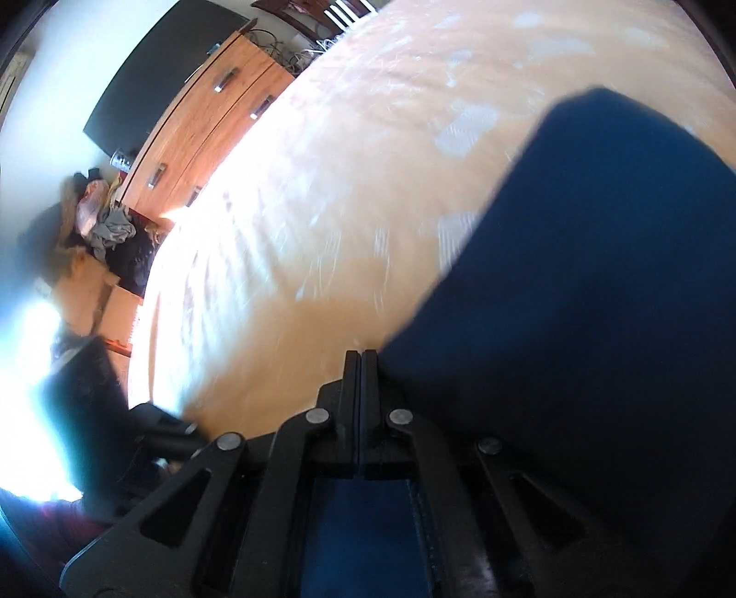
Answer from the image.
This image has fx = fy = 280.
Prompt: In this picture, how far from the camera is the bed sheet at x=345, y=184?
Response: 17.9 centimeters

Prompt: Given the spot at x=236, y=71 and the spot at x=342, y=299, return the one farther from the camera.
Response: the spot at x=236, y=71

Prompt: Estimate the distance between the camera and the spot at x=379, y=296.
Response: 13.0 centimeters

Prompt: does the spot at x=337, y=272 exceed 23 centimeters in distance from the camera
(Y/N)
Response: N

Prompt: Tell me the distance between the camera and the spot at x=434, y=399.
Response: 9.9 centimeters

